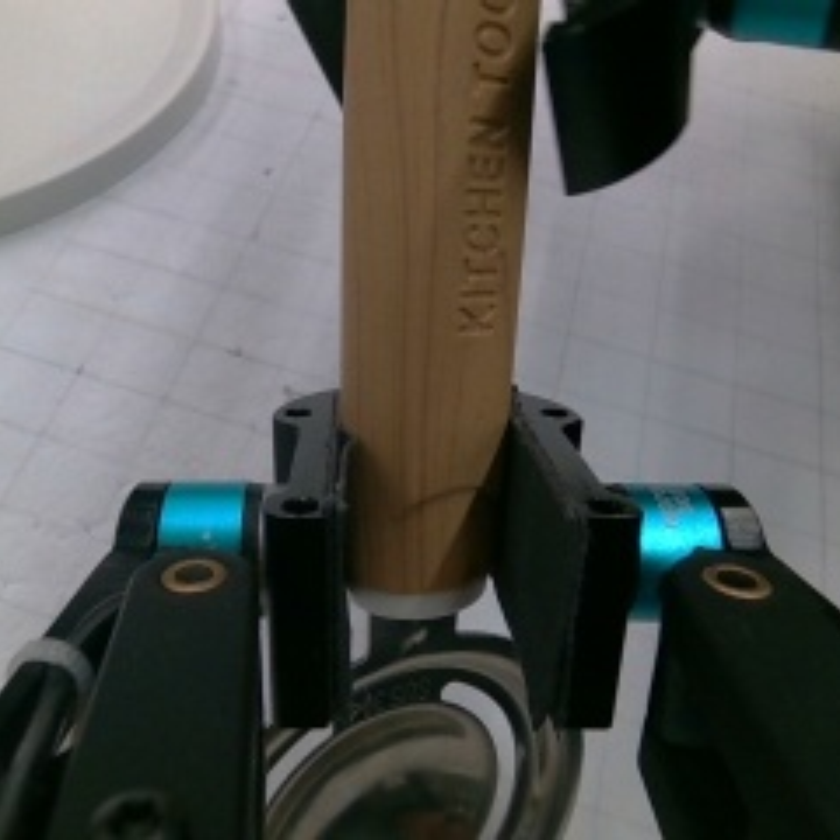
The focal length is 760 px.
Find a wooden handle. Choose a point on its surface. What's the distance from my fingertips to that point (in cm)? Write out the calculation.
Where the fingertips would meet: at (411, 469), depth ≈ 11.4 cm
Wooden handle: at (442, 54), depth ≈ 7.8 cm
Ahead = object depth − fingertip depth = 7.8 − 11.4 = -3.6 cm
Right of the fingertips ≈ 0.0 cm
Down from the fingertips ≈ -4.5 cm
Total distance = √(ahead² + right² + down²) = √((-3.6)² + 0.0² + (-4.5)²) = 5.8 cm
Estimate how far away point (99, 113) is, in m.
0.23
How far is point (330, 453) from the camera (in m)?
0.09
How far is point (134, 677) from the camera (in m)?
0.06
